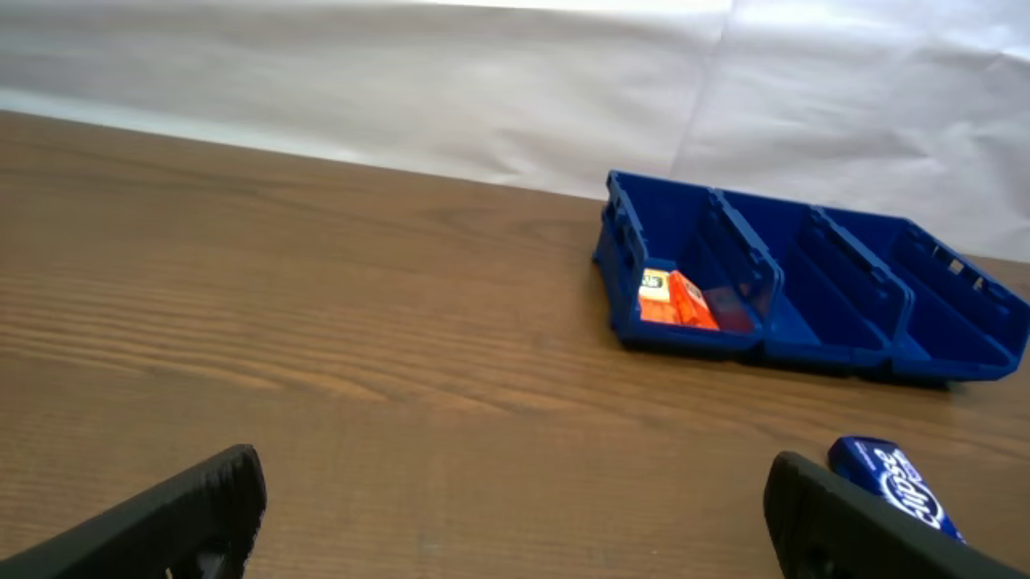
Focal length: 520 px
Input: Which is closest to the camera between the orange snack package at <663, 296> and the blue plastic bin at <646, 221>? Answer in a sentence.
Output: I'd say the orange snack package.
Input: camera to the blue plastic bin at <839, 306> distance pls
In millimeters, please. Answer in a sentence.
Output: The blue plastic bin at <839, 306> sits about 423mm away.
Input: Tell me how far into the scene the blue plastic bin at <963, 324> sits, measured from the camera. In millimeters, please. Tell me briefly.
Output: Roughly 415mm from the viewpoint.
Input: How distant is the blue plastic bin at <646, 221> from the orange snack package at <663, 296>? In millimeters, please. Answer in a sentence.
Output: It comes to 119mm.
